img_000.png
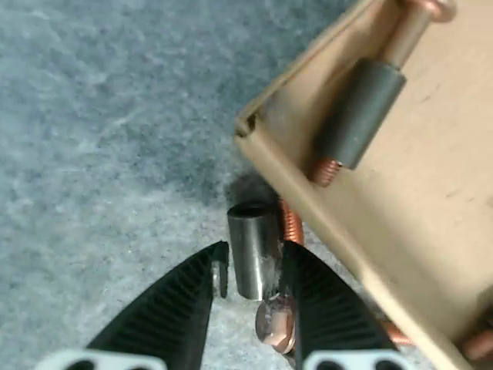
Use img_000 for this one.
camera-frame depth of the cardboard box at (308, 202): 3.3 inches
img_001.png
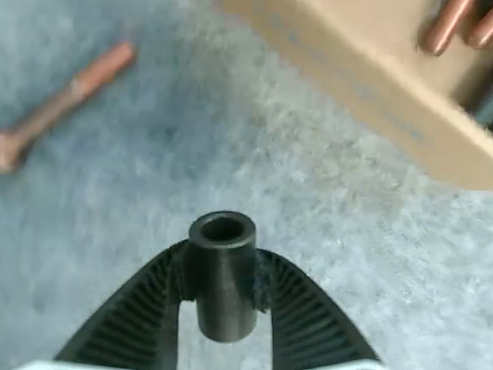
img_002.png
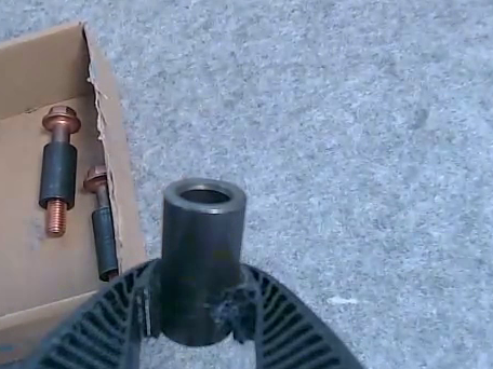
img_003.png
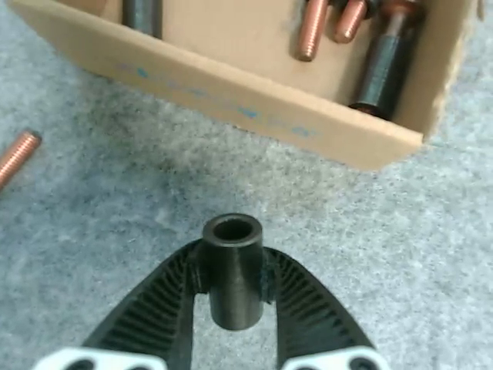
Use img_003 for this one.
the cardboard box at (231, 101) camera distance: 5.2 inches
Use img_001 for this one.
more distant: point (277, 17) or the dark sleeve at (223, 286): Point (277, 17)
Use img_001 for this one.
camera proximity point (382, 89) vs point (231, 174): Point (382, 89)
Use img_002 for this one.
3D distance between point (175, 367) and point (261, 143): 4.8 inches
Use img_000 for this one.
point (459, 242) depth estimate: 5.6 inches
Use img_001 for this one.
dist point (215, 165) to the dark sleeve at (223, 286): 2.9 inches
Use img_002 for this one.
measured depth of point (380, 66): 10.8 inches
